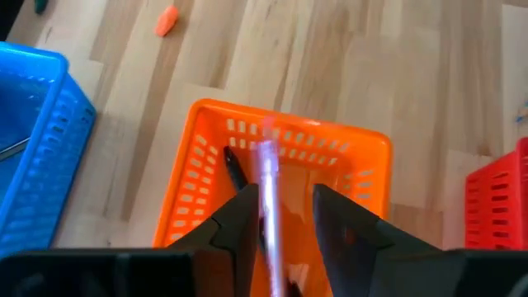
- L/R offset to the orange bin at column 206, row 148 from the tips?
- It comes to 0.047 m left.
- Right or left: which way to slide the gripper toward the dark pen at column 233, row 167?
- The answer is left.
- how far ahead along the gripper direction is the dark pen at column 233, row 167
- Around 0.071 m to go.
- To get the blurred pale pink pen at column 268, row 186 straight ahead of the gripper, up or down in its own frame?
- For pointing at the blurred pale pink pen at column 268, row 186, the required vertical shift in the gripper's frame is down.
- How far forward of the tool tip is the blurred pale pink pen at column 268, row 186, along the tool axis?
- The blurred pale pink pen at column 268, row 186 is 0.056 m ahead.
